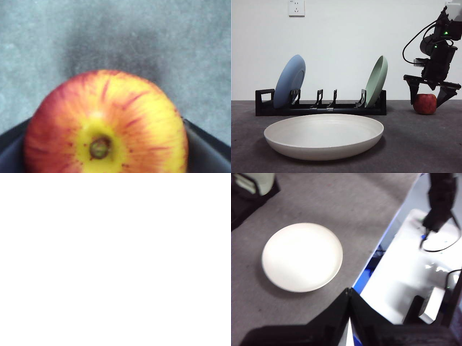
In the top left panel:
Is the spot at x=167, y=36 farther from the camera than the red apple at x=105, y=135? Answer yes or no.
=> yes
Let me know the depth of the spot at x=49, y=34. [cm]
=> Close to 16.5 centimeters.
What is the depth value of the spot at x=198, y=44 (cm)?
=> The spot at x=198, y=44 sits about 15.3 centimeters away.
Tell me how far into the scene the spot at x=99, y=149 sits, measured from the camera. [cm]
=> Its depth is about 9.2 centimeters.
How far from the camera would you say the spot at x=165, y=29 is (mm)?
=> It's roughly 155 millimeters from the lens.
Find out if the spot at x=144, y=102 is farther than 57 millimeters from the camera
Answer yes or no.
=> yes
